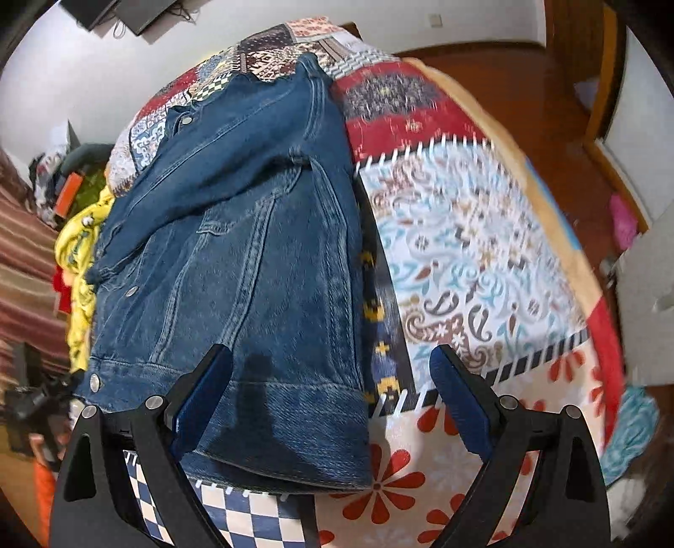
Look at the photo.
How far off is the spot at pixel (227, 271) from the spot at pixel (247, 487)? In centimetres, please. Reply in plain English.

About 12.7 cm.

How far off is the spot at pixel (339, 412) from the spot at pixel (331, 63)? In centimetres, please. Reply in plain English.

About 49.6 cm.

How far off is the spot at pixel (344, 348) from the spot at pixel (311, 349)? In centimetres, please. Reply in plain English.

About 1.5 cm.

What depth would a depth sensor at the camera report for the spot at pixel (247, 487)? In centimetres, please. Reply in plain English.

Somewhere near 8.4 cm.

what is distance of the spot at pixel (339, 412) to the camera
In centimetres, please. Reply in plain English.

I'd say 9.7 cm.

